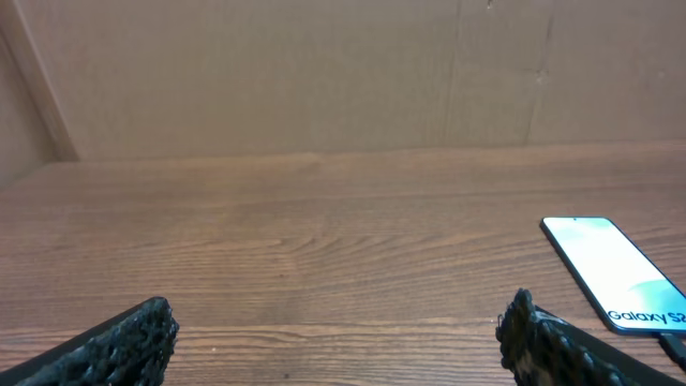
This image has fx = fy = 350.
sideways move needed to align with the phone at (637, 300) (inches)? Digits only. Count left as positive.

-9.9

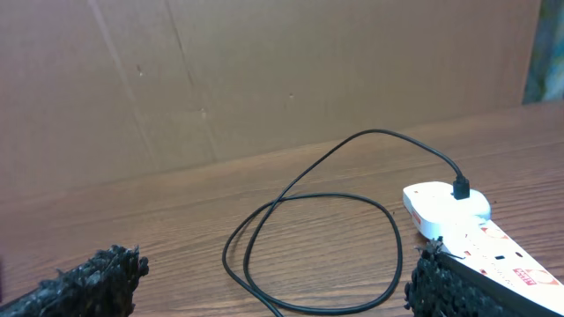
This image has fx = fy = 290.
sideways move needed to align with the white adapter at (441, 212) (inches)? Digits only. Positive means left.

-6.5

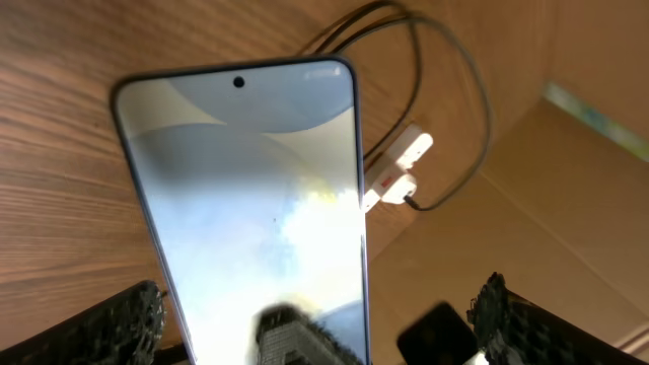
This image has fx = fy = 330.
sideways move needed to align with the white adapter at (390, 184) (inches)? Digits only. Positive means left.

-3.4

